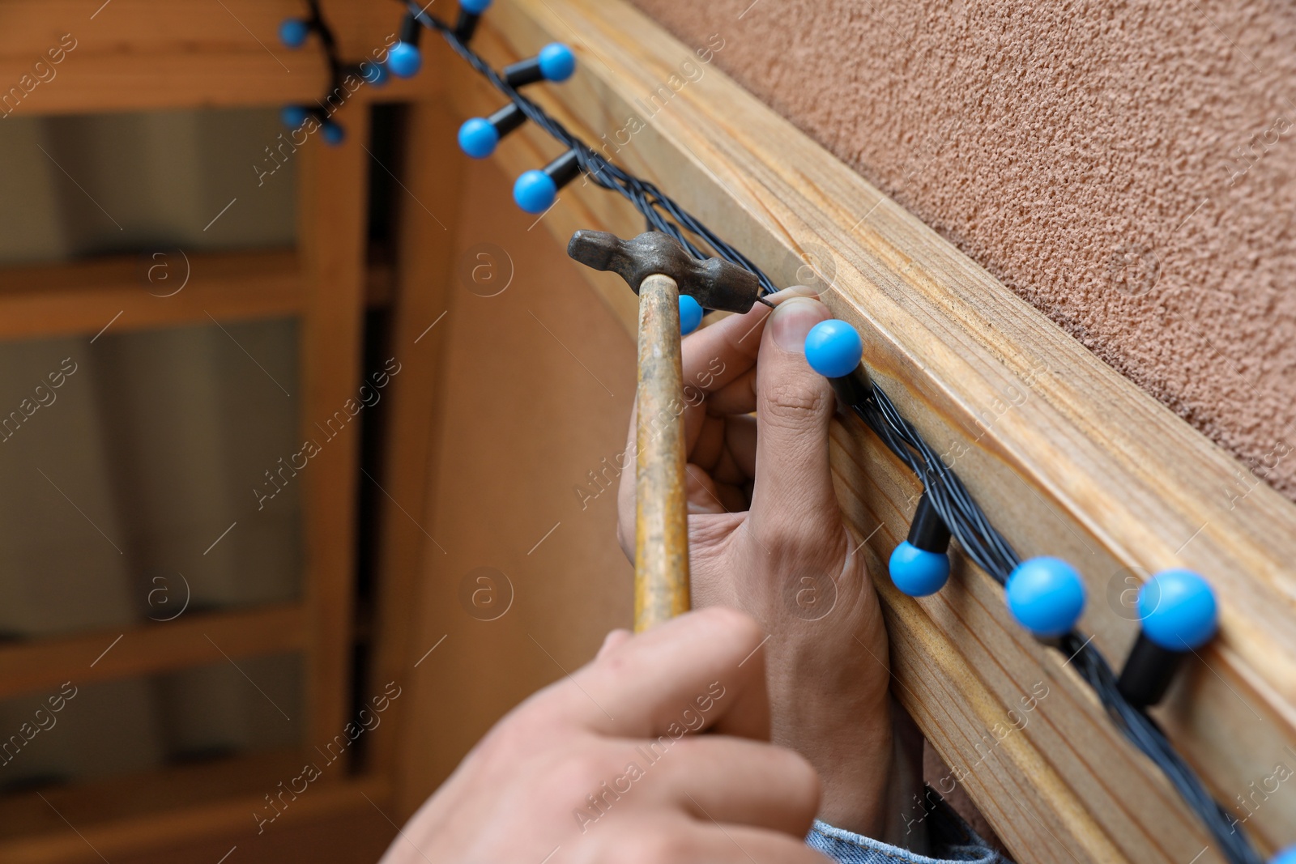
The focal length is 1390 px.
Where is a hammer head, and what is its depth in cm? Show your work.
Position in the image: (667, 263)
Endpoints: (572, 239), (760, 294)
Span in pixels = √((760 − 572)² + (294 − 239)²) = 196 px
True span ≈ 9.8 cm
Depth = focal length × true span / span in pixels = 1390 × 9.8 / 196 = 69.5 cm
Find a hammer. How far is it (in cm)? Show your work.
Position in the image: (661, 394)
Endpoints: (658, 623), (661, 235)
Span in pixels = √((661 − 658)² + (623 − 235)²) = 388 px
True span ≈ 18.1 cm
Depth = focal length × true span / span in pixels = 1390 × 18.1 / 388 = 64.8 cm
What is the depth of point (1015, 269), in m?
0.69
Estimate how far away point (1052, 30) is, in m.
0.64
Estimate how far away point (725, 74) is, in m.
0.95
